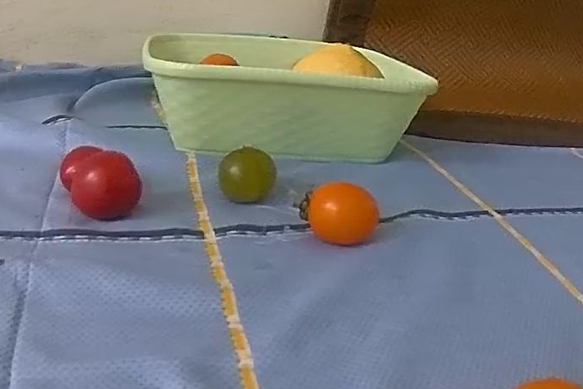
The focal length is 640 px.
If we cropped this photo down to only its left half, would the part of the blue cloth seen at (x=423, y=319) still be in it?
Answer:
No
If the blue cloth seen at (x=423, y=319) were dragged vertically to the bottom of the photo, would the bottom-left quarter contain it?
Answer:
No
